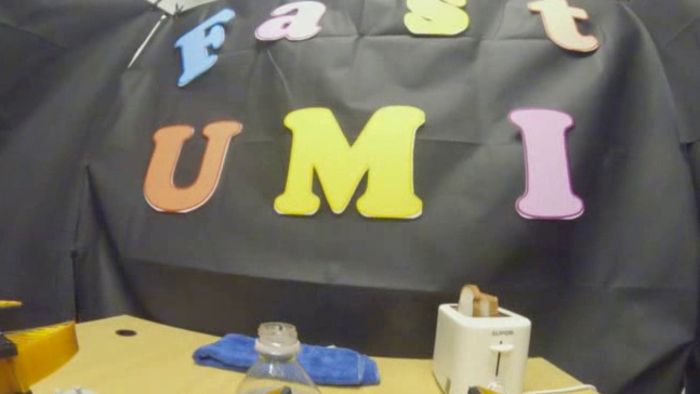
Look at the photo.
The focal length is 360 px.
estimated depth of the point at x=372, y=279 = 73 centimeters
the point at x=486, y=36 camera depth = 85 centimeters
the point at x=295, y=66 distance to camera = 96 centimeters
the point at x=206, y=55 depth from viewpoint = 110 centimeters
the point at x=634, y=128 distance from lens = 65 centimeters
